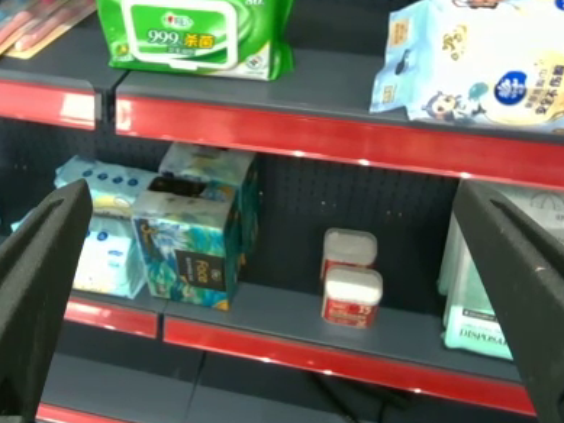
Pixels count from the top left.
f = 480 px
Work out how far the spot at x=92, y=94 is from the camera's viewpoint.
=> 46.8 centimeters.
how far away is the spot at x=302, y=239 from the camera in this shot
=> 84.9 centimeters.
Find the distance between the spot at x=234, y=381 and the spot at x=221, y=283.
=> 39.9 centimeters.
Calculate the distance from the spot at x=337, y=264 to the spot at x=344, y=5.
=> 37.0 centimeters.
